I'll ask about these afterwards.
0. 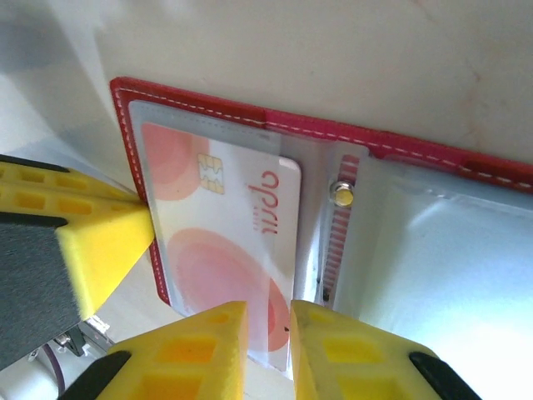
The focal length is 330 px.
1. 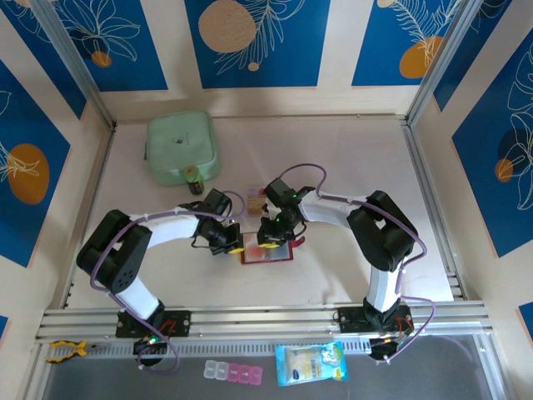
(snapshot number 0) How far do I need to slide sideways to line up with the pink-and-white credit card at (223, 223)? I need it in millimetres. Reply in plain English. About 15 mm left.
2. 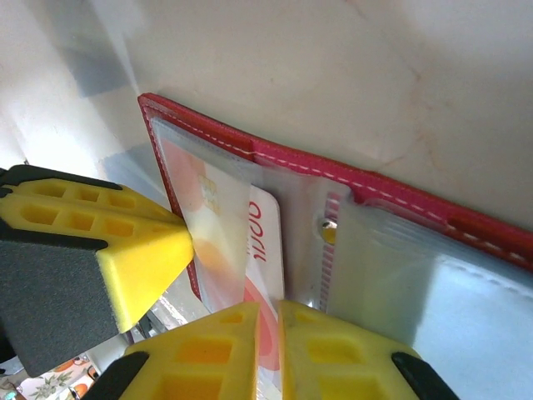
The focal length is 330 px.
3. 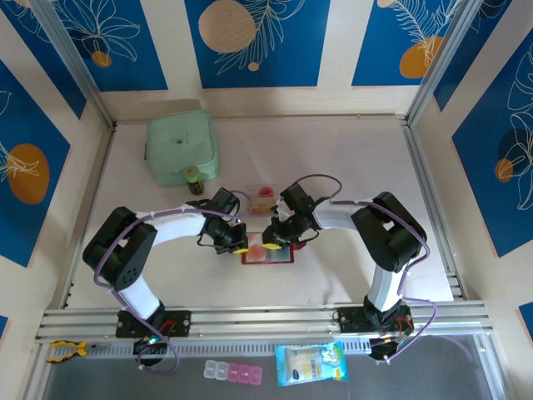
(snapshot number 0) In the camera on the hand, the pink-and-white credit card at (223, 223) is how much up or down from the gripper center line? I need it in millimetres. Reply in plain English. Roughly 18 mm up.
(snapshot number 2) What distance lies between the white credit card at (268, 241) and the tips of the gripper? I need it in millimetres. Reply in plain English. Estimated at 23 mm.
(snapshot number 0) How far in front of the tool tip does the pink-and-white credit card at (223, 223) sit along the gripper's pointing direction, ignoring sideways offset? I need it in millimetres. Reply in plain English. I'd say 22 mm.
